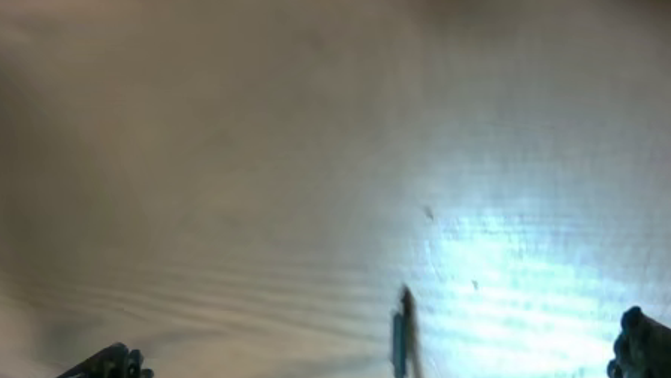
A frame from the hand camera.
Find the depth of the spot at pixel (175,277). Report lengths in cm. 28.2 cm
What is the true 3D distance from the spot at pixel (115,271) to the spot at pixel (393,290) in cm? 18.3 cm
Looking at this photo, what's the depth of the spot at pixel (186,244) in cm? 27.1 cm
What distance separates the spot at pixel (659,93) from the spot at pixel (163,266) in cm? 25.5 cm
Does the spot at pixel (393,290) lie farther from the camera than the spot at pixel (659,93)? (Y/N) Y
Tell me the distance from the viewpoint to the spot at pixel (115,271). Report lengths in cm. 30.5 cm
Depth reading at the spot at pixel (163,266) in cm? 28.4 cm
